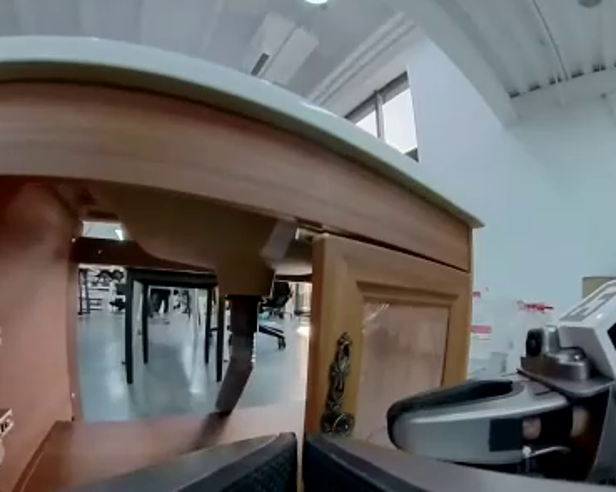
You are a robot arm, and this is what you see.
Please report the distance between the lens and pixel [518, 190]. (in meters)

2.194 m

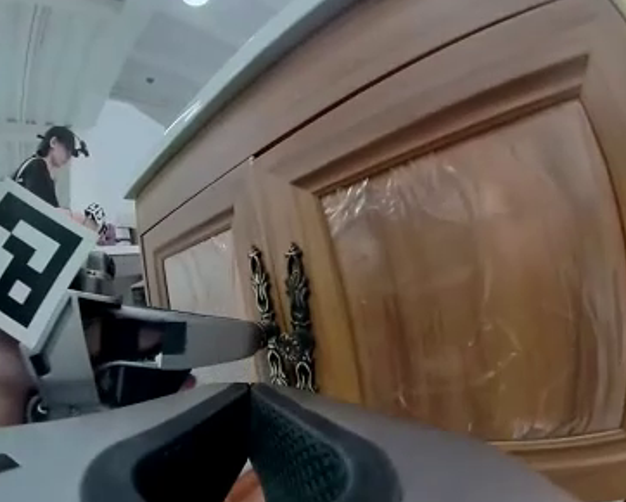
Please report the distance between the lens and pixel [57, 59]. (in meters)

1.369 m

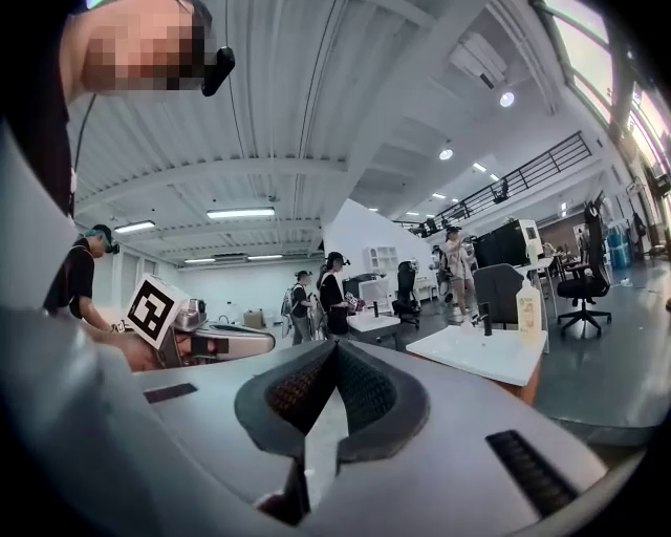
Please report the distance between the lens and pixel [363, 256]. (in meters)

4.238 m

